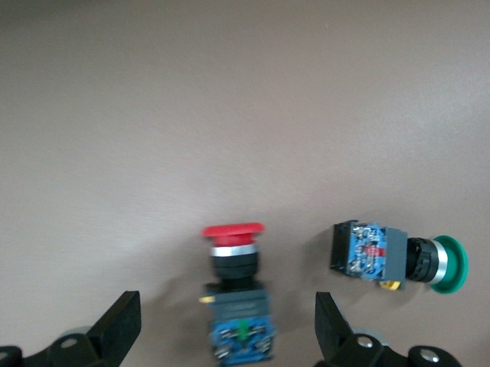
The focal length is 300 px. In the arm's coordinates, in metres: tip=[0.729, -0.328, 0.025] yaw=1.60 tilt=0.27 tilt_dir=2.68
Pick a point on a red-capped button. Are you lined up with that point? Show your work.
Red-capped button: at (230, 235)
Spot straight below the gripper: (227, 294)
Offset right in the image ≈ 0.003 m
Offset up in the image ≈ 0.035 m
Image right, in the arm's axes = (cos(yaw), sin(yaw)) = (cos(1.60), sin(1.60)) = (-0.029, 1.000)
Image up, in the arm's axes = (-sin(yaw), cos(yaw)) = (-1.000, -0.029)
Move = offset right × image right + offset up × image up = 0.003 × (-0.029, 1.000) + 0.035 × (-1.000, -0.029) = (-0.035, 0.002) m
Target = tip + move = (0.729, -0.328) + (-0.035, 0.002) = (0.694, -0.326) m
Length of the move = √((-0.035)² + 0.002²) = 0.035 m
Lined up (within 0.02 m)? 0.035 ≥ 0.02, so no
